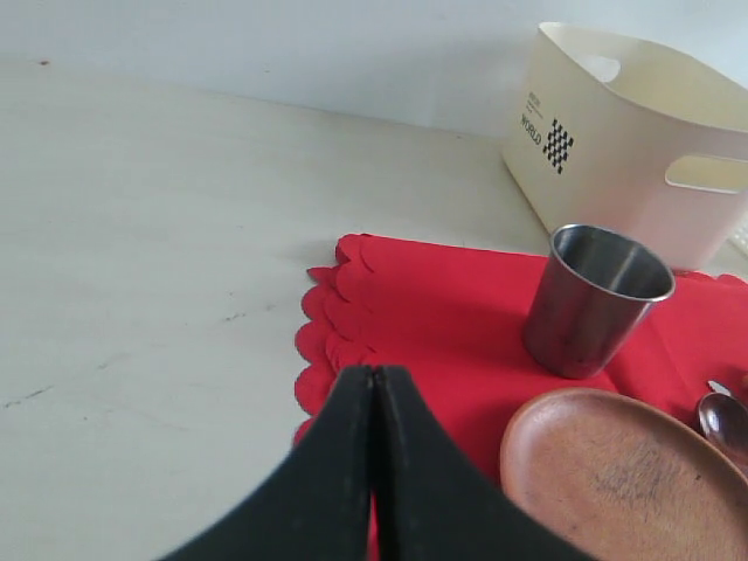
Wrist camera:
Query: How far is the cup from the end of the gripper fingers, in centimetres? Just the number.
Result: 24.5
